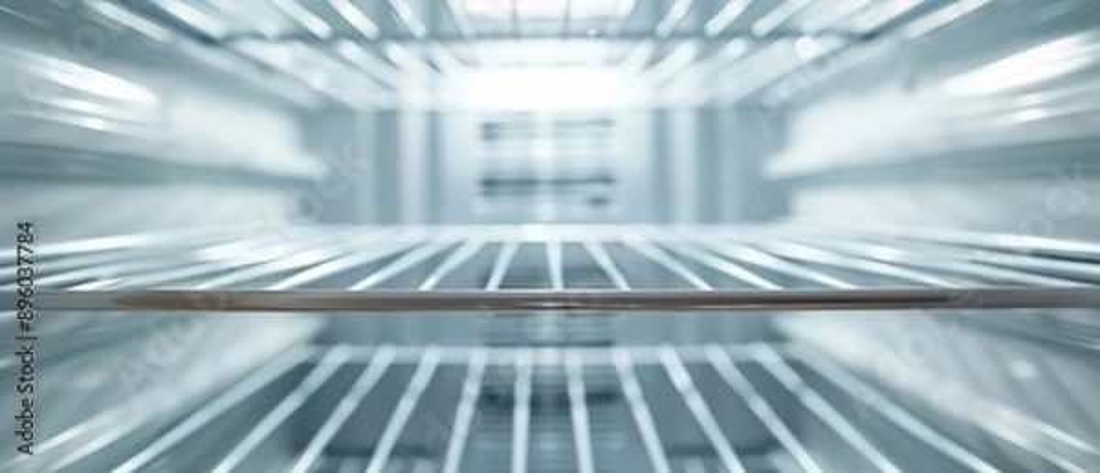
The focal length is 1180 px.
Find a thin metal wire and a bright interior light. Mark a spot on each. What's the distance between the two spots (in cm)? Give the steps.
Thin metal wire: at (725, 266), depth: about 79.1 cm
Bright interior light: at (543, 88), depth: about 91.4 cm
Gap in the image plane: about 18.3 cm
Depth gap = 91.4 - 79.1 = 12.3 cm
Straight-line distance = sqrt(gap in the image plane^2 + depth gap^2) = sqrt(18.3^2 + 12.3^2) = 22.0 cm
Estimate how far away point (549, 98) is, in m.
0.92
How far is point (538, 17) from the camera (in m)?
0.85
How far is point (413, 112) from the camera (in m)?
0.92
